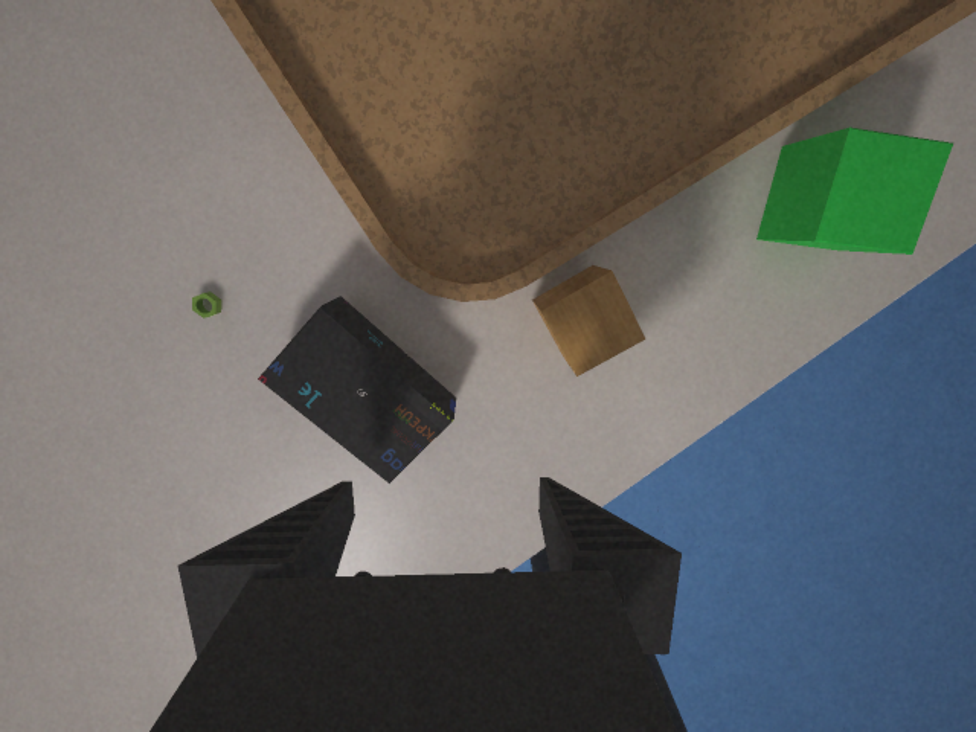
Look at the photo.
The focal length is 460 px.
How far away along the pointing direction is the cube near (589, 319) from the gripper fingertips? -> About 1.6 centimetres.
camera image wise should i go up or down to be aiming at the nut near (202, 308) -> Up, toward the nut near (202, 308).
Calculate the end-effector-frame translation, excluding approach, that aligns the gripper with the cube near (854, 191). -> 14.3 centimetres to the right and 11.1 centimetres up, then it's aligned.
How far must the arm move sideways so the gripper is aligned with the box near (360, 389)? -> Probably 3.5 centimetres to the left.
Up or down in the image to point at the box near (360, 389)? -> Shift up.
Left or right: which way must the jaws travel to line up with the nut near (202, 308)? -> That's left.
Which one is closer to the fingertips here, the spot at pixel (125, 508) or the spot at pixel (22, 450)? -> That's the spot at pixel (125, 508).
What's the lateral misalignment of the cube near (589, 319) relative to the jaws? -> Probably 5.5 centimetres to the right.
